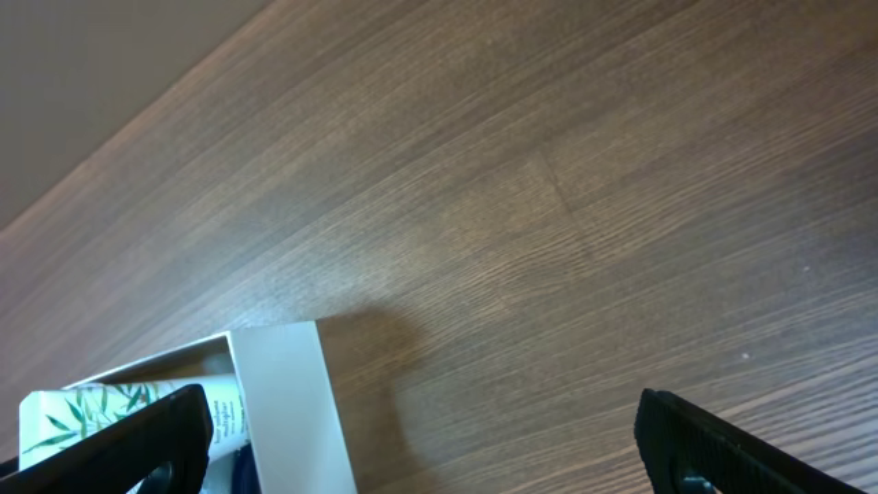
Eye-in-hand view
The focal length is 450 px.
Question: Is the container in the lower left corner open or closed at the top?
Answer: It is open at the top.

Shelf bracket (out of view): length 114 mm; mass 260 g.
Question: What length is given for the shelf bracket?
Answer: The shelf bracket's length is given as 114 mm.

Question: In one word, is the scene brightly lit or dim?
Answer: Dim

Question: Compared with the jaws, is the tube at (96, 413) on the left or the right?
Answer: left

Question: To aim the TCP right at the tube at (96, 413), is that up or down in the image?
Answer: down

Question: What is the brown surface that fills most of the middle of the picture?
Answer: A wood-grain surface

